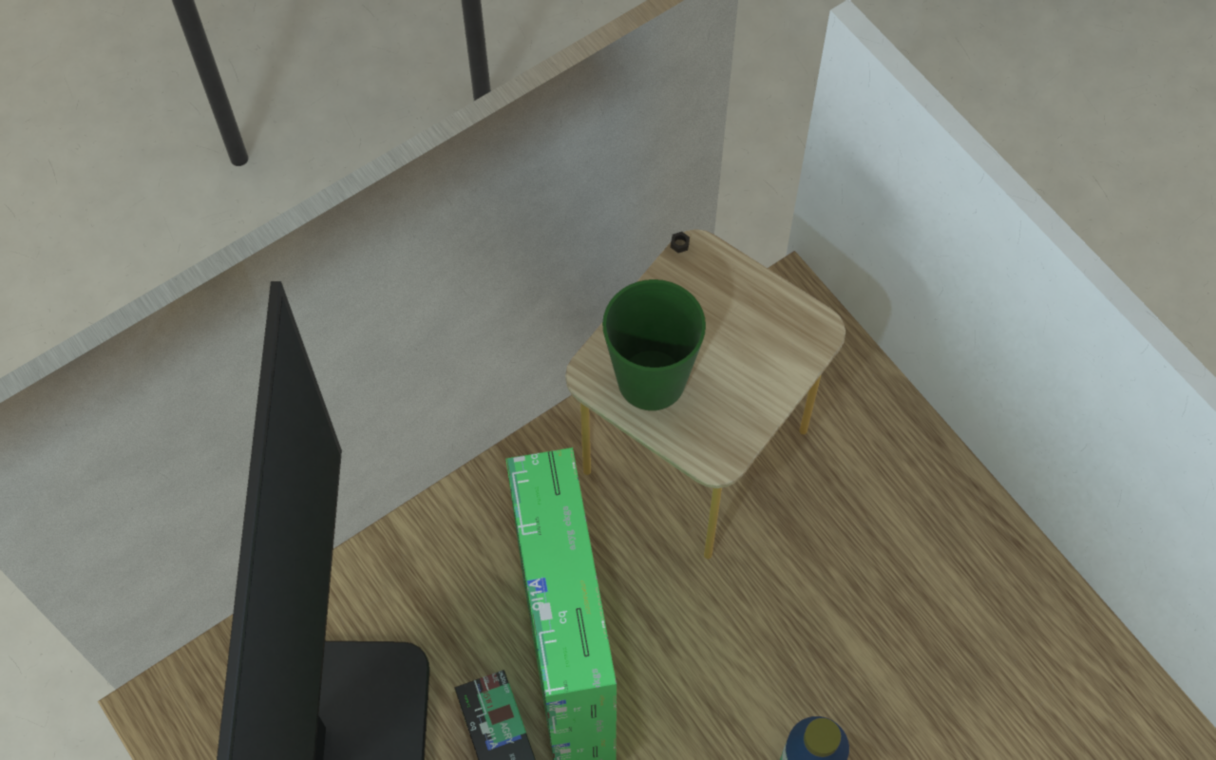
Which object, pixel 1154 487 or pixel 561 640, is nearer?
pixel 561 640

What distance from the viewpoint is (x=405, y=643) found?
5.260ft

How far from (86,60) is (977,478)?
1.666m

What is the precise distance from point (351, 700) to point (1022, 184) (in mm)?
751

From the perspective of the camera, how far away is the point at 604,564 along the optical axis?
1.647 m

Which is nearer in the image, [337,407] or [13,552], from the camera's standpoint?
[13,552]

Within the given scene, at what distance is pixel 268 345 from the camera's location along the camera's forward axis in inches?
49.94

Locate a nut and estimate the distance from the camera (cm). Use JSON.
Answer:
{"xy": [682, 237], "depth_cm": 154.8}

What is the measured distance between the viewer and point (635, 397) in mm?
1455

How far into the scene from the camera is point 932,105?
1.408 m

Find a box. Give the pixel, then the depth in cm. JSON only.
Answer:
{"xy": [564, 606], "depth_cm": 133.3}

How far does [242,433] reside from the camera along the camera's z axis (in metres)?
1.692

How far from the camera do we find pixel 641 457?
169.5cm

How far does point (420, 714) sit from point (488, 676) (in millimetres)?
75

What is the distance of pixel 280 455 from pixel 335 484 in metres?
0.253

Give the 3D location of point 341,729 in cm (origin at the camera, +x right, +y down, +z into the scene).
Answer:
(-24.2, 31.8, 156.9)

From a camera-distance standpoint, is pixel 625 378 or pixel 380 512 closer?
pixel 625 378

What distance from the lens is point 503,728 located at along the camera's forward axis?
60.55 inches

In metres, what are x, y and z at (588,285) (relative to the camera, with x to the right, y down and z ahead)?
(-0.022, -0.105, 1.920)
